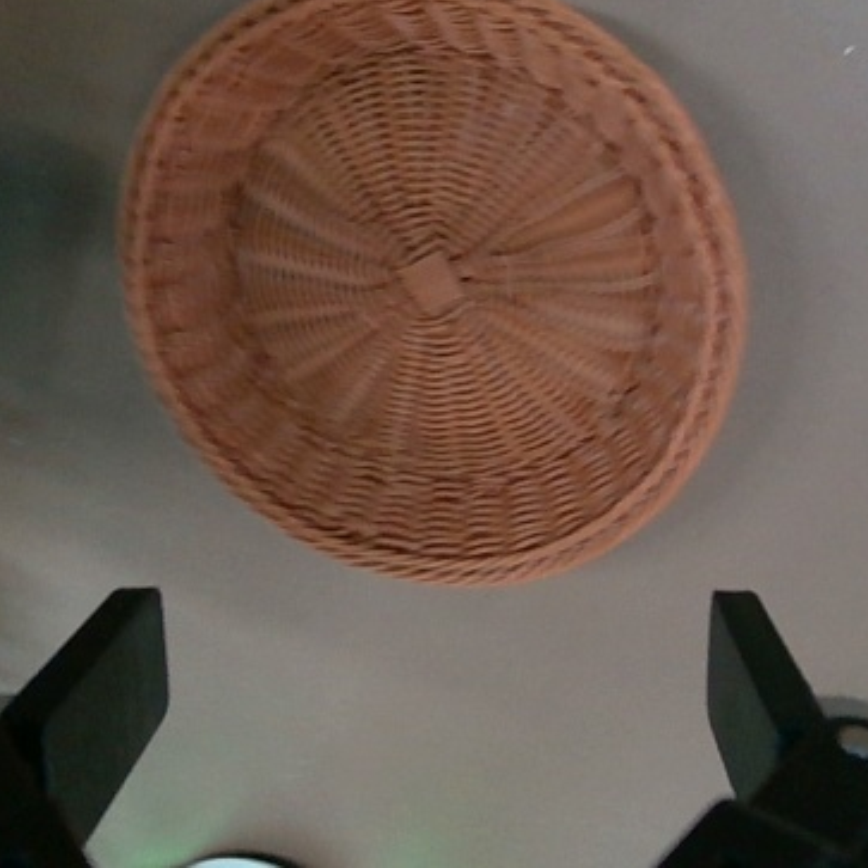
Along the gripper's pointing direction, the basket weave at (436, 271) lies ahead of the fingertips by 12 in.
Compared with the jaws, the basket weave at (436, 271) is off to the left.
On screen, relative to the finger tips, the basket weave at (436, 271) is higher.
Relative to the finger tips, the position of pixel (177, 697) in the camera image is lower.
